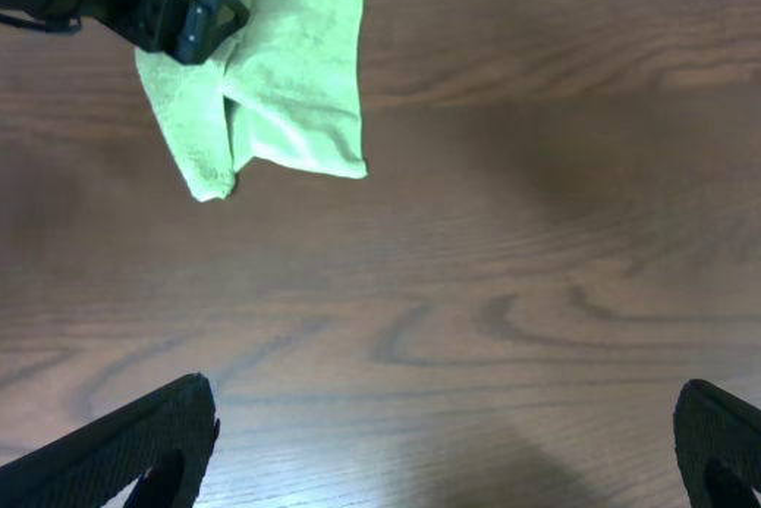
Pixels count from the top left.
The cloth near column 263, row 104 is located 381 millimeters from the end effector's fingertips.
